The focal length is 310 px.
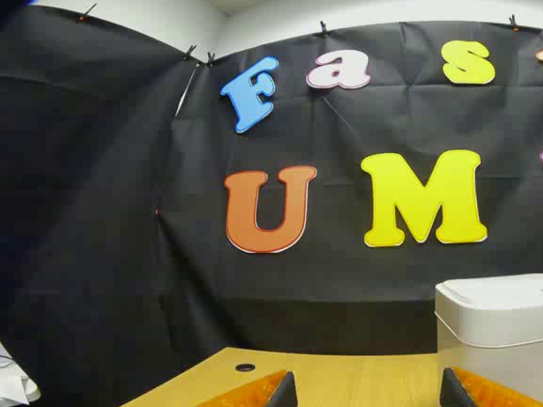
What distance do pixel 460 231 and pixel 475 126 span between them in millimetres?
370

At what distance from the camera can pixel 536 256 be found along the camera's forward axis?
52.7 cm

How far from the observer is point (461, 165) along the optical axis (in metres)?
0.684

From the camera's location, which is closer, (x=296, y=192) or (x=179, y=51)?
(x=296, y=192)

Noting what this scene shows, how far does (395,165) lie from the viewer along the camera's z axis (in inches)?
29.57

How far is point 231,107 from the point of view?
39.48 inches

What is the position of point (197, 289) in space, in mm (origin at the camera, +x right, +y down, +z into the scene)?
(-245, 284, 886)

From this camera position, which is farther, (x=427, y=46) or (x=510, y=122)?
(x=427, y=46)

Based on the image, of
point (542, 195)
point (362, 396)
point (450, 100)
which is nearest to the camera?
point (362, 396)

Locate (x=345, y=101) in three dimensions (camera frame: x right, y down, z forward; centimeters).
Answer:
(20.1, -36.0, 85.4)

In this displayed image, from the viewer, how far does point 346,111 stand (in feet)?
2.772

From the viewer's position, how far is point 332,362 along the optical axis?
0.601m

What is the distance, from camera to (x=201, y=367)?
611 mm

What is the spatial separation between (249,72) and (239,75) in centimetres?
4.1

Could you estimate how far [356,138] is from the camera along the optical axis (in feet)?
2.662

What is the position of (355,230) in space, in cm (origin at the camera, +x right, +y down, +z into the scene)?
(21.6, 7.9, 75.2)

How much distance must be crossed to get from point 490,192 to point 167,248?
98.2 cm

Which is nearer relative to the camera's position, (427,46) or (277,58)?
(427,46)

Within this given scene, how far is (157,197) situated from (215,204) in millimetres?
243

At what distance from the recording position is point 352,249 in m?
0.739

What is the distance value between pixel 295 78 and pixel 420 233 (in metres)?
0.697

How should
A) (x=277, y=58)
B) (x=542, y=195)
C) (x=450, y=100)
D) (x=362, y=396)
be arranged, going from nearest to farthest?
(x=362, y=396)
(x=542, y=195)
(x=450, y=100)
(x=277, y=58)

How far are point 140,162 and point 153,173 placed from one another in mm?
69
